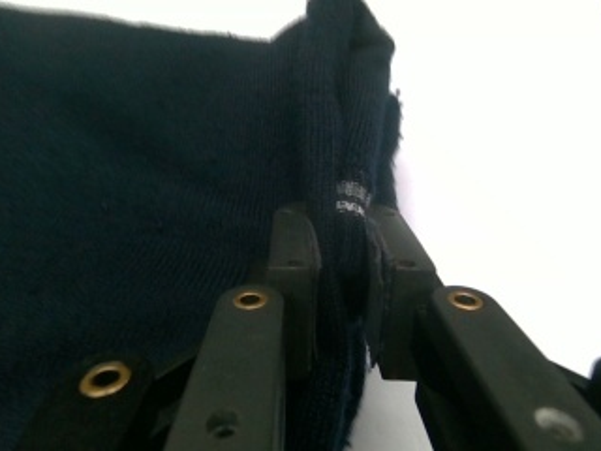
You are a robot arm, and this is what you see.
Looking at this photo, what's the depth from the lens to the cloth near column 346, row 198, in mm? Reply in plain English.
The cloth near column 346, row 198 is at a depth of 111 millimetres.
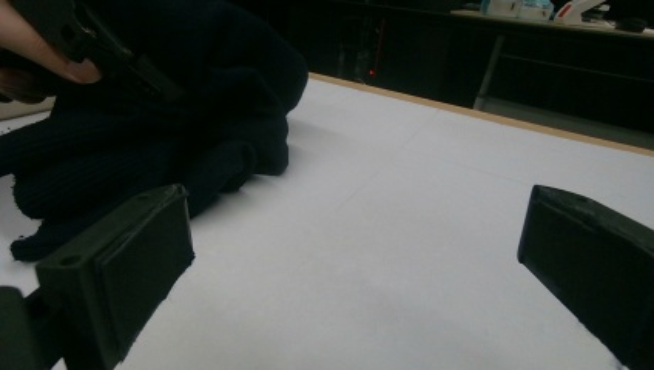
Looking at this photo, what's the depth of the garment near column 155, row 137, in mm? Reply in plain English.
The garment near column 155, row 137 is at a depth of 227 millimetres.
